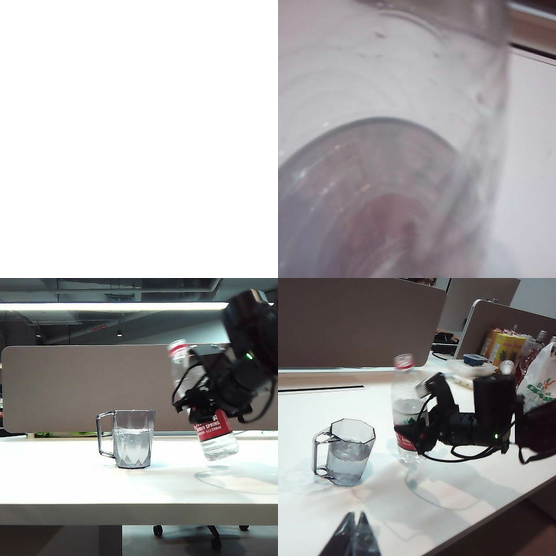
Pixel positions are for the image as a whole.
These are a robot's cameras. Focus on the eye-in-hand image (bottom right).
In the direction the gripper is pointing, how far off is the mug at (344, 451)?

approximately 11.6 inches

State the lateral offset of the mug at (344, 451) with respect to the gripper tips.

2.2 inches left

